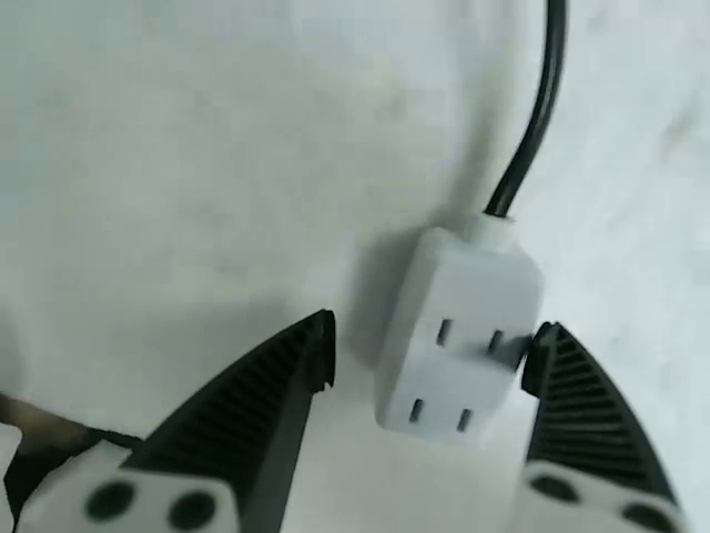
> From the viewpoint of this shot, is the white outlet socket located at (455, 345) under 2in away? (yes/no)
no
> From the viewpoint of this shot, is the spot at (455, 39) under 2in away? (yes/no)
no
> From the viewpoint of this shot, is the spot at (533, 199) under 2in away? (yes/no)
no
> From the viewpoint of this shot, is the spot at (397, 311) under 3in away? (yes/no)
no
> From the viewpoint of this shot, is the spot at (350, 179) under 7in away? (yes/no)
yes
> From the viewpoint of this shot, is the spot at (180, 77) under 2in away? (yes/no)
no
